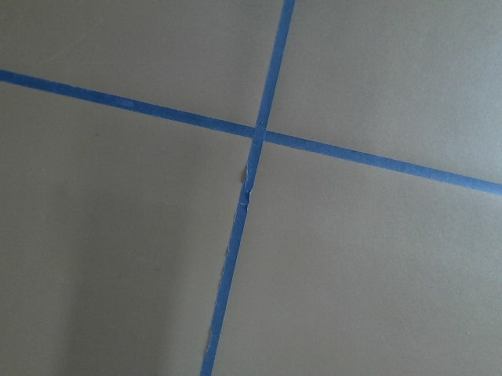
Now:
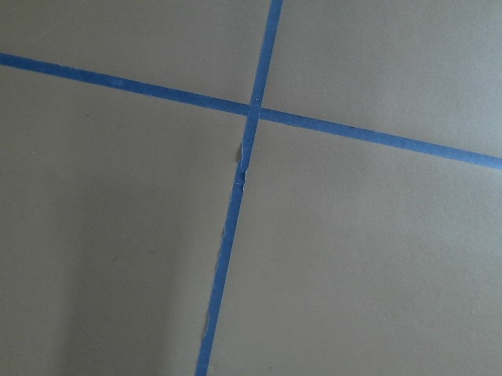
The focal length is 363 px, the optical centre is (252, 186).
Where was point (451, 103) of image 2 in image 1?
[449, 129]
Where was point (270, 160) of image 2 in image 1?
[273, 182]
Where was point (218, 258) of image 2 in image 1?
[221, 276]
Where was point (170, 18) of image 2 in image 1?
[180, 42]
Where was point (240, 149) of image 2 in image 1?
[245, 170]
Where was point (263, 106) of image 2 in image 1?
[268, 129]
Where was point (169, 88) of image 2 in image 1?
[177, 110]
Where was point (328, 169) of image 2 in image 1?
[330, 191]
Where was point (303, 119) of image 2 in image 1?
[307, 142]
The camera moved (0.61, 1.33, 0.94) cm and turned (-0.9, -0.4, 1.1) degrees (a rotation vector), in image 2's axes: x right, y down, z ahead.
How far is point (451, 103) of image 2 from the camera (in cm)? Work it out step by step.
Match in image 1: (449, 129)
Lens distortion: small
Corrected for the turn = (449, 129) rotated by (0.9, 0.4, -1.1) degrees = (452, 119)
Shift in y = 119 - 103 = 16 px
Pixels from centre = 119 - 186 = -67 px
Depth = (focal length * move down - pixels from centre * move ahead) / shift = (363 * 1.33 - (-67) * 0.94) / 16 = (482.79 - (-62.98)) / 16 = 545.77 / 16 = 34.1 cm
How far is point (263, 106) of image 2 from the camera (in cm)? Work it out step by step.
Match in image 1: (268, 129)
Lens distortion: small
Corrected for the turn = (268, 129) rotated by (0.9, 0.4, -1.1) degrees = (269, 123)
Shift in y = 123 - 106 = 17 px
Pixels from centre = 123 - 186 = -63 px
Depth = (focal length * move down - pixels from centre * move ahead) / shift = (363 * 1.33 - (-63) * 0.94) / 17 = (482.79 - (-59.22)) / 17 = 542.01 / 17 = 31.9 cm
